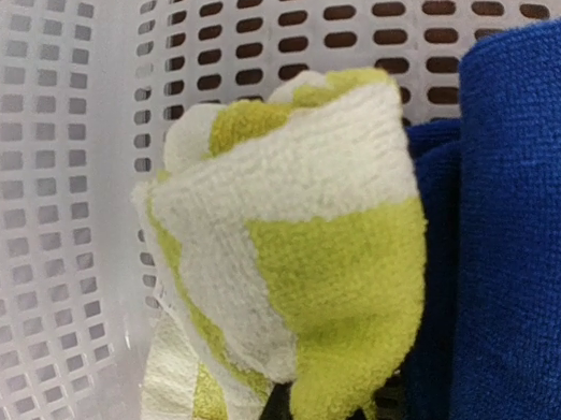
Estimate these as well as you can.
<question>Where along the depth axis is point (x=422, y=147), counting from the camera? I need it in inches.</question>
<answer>About 3.5 in.</answer>
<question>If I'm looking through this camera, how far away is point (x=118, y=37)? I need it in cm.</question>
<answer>13.1 cm or so.</answer>
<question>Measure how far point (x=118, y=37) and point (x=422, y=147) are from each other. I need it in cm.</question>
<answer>It comes to 12.8 cm.</answer>
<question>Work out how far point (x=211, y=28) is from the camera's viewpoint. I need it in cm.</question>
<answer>The camera is 12.1 cm from point (x=211, y=28).</answer>
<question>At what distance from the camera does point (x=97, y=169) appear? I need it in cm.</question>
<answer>I'd estimate 13.4 cm.</answer>
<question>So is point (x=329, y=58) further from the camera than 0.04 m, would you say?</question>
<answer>Yep.</answer>
